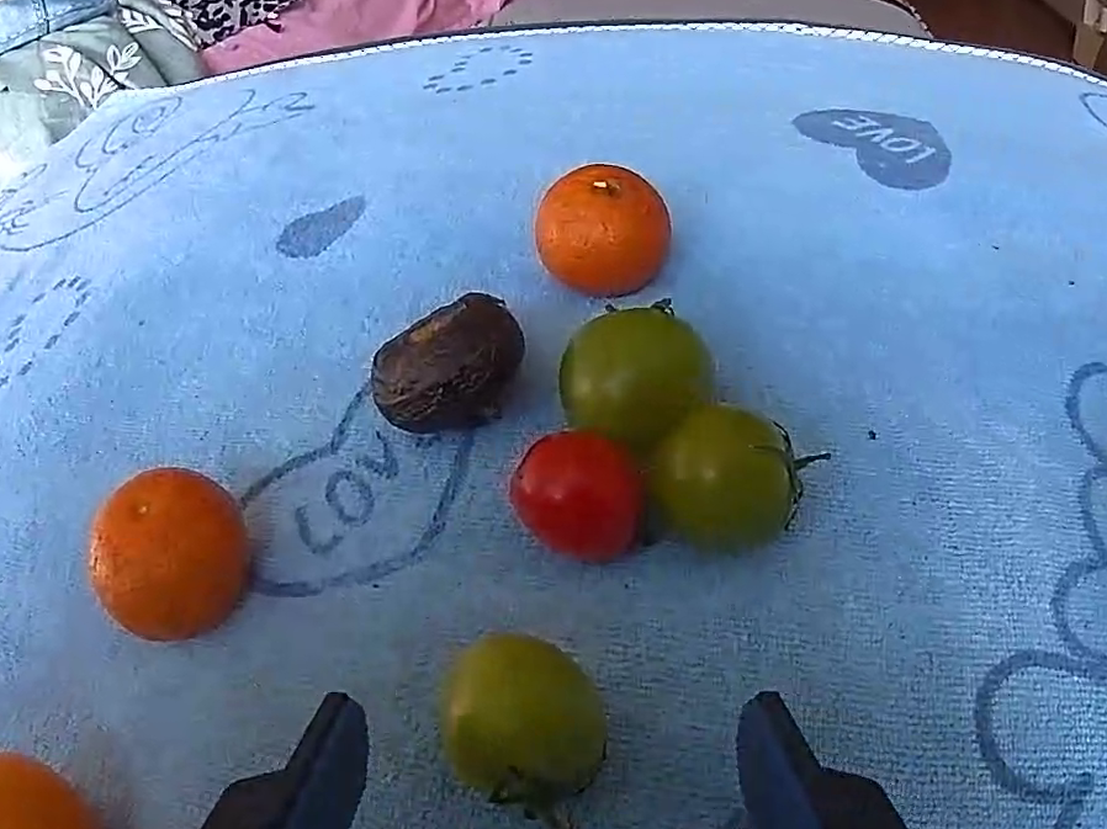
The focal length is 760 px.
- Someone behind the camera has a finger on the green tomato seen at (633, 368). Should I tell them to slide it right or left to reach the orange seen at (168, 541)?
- left
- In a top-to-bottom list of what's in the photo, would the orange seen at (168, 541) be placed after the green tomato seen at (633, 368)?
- yes
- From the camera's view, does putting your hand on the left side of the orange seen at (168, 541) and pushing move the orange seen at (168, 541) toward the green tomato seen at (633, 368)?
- yes
